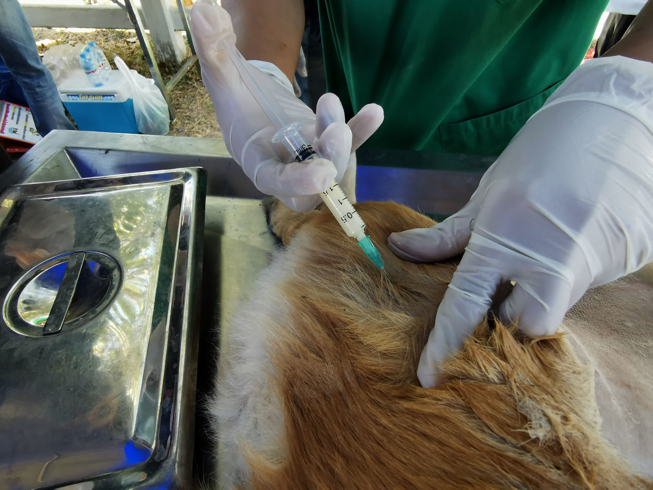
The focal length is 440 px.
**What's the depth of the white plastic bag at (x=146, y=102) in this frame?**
Around 1.84m.

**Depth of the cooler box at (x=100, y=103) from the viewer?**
Depth: 1.75m.

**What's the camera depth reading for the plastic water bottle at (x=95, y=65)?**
Approximately 1.72m.

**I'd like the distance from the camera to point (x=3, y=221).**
0.81m or so.

